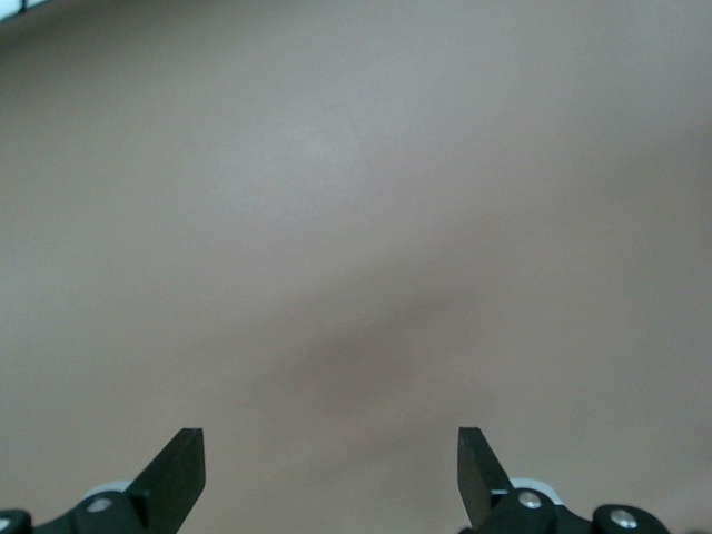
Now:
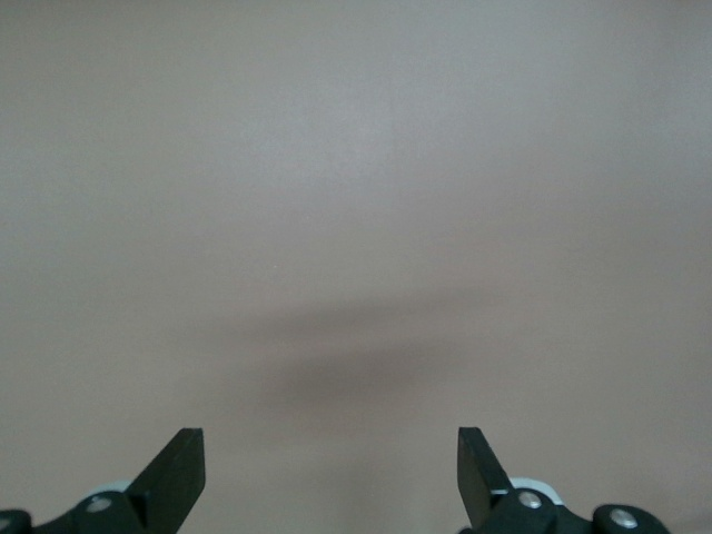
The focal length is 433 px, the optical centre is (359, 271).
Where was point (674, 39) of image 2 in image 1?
out of view
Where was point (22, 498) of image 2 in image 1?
out of view
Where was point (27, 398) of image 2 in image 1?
hidden
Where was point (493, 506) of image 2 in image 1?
on the gripper
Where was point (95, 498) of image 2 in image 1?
on the gripper
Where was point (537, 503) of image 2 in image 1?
on the gripper
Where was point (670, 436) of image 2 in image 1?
out of view
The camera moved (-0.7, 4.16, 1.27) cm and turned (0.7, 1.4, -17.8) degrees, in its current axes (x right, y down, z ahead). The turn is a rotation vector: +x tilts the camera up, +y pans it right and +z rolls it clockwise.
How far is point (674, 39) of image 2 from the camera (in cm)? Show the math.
Match in image 1: out of view, so can't triangulate
Depth by eye ≈ 53.2 cm
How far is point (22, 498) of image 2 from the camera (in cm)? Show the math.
Match in image 1: out of view, so can't triangulate
Depth by eye ≈ 59.9 cm
